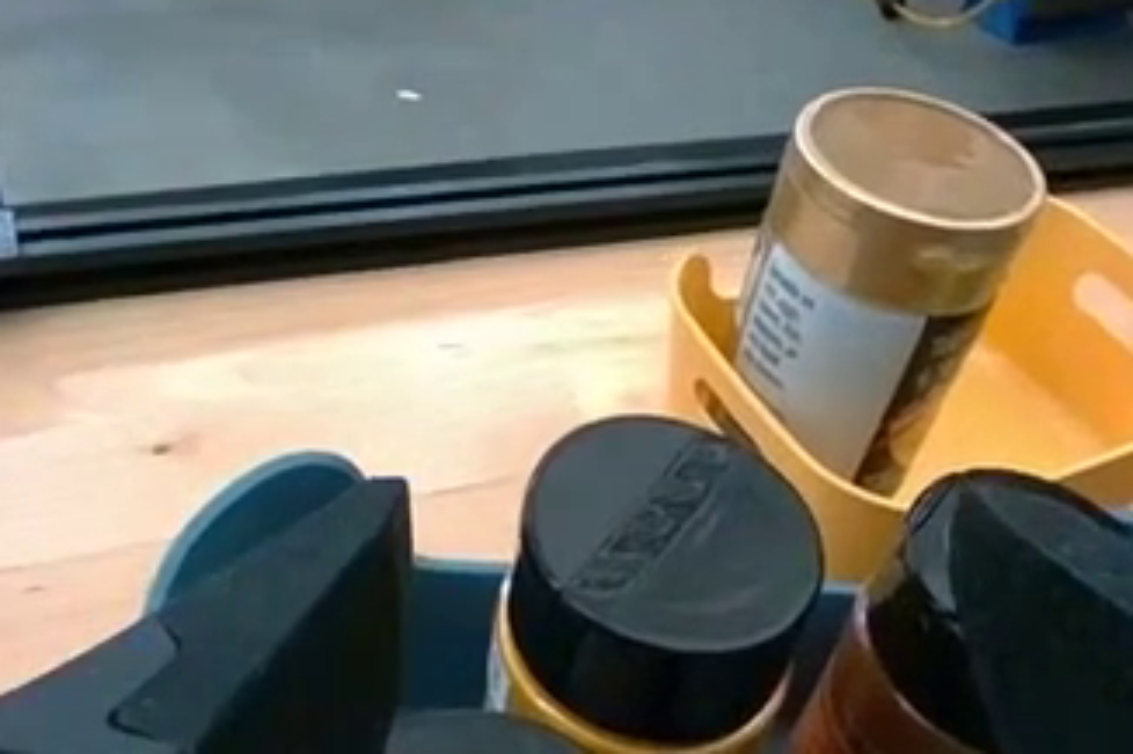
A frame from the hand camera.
Input: In the wrist camera image, does the black cap at (x=669, y=540) need to be moved right or left to be at the yellow tray at (x=1110, y=366)?
A: left
B: right
Output: B
Input: would the yellow tray at (x=1110, y=366) travel farther from the camera or closer to it on its way to the black cap at (x=669, y=540)?
A: farther
B: closer
Output: B
Input: Would the gripper, opening to 0.08 m, be wide enough for the black cap at (x=669, y=540)?
A: Yes
B: No
Output: A
Input: With respect to the picture, does the yellow tray at (x=1110, y=366) head down or up to reach the black cap at (x=669, y=540)?
A: down
B: up
Output: A
